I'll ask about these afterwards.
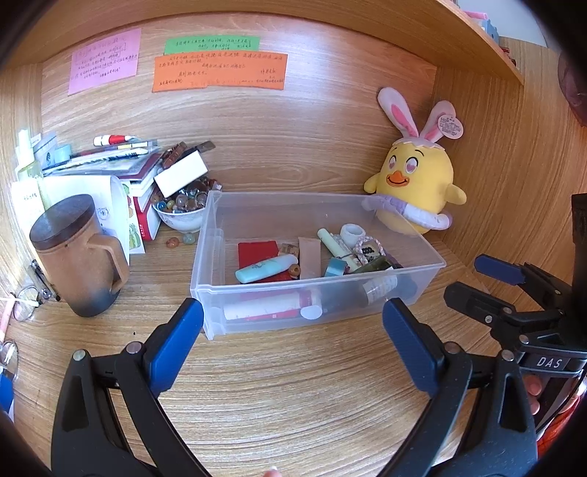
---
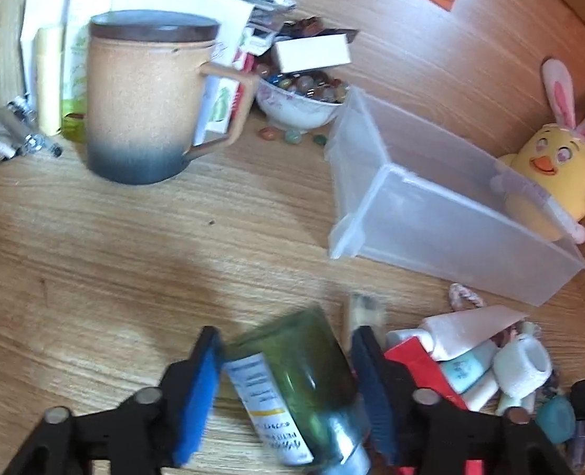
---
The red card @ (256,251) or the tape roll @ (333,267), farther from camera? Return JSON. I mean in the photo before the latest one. {"result": "red card"}
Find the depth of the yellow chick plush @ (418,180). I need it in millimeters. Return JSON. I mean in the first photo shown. {"result_mm": 312}
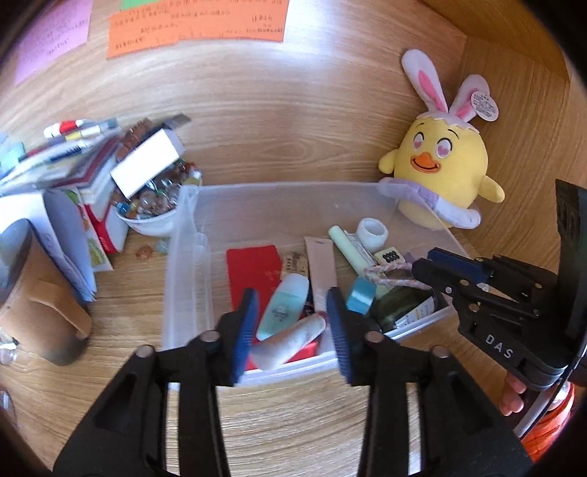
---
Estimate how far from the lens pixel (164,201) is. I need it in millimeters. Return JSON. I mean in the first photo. {"result_mm": 277}
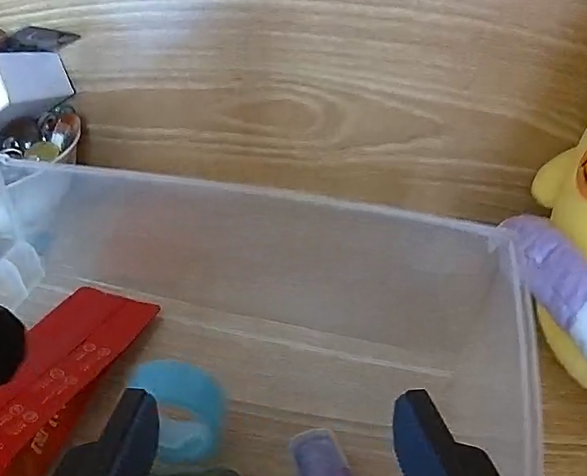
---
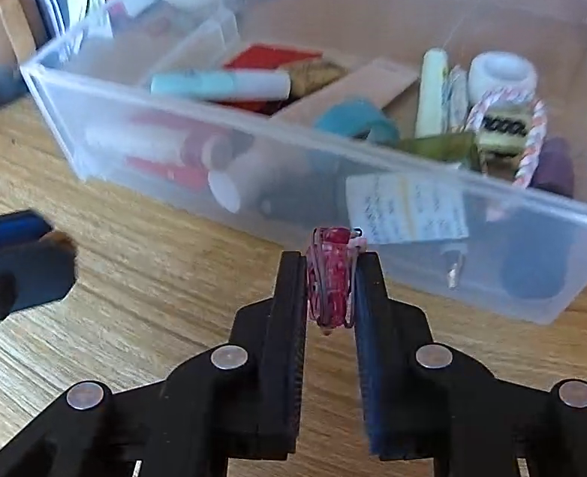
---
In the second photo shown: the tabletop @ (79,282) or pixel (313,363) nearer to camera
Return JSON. {"result": "pixel (313,363)"}
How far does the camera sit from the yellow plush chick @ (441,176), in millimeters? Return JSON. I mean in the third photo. {"result_mm": 239}
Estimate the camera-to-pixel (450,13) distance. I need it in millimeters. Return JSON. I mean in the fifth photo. {"result_mm": 230}
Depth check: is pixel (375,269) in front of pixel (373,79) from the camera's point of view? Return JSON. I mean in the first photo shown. {"result": true}
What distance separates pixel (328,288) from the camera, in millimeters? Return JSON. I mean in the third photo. {"result_mm": 199}
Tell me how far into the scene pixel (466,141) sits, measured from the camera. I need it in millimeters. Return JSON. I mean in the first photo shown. {"result_mm": 297}
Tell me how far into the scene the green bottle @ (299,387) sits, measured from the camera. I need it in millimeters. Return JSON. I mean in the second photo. {"result_mm": 89}
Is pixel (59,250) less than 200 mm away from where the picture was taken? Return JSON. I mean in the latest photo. {"result": true}
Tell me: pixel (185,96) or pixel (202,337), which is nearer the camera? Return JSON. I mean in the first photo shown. {"result": "pixel (202,337)"}
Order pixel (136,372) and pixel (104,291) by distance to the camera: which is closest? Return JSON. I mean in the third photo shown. {"result": "pixel (136,372)"}
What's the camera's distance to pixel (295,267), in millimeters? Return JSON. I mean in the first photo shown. {"result_mm": 246}
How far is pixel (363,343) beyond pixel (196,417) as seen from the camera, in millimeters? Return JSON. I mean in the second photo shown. {"result_mm": 26}
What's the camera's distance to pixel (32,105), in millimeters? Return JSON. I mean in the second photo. {"result_mm": 219}
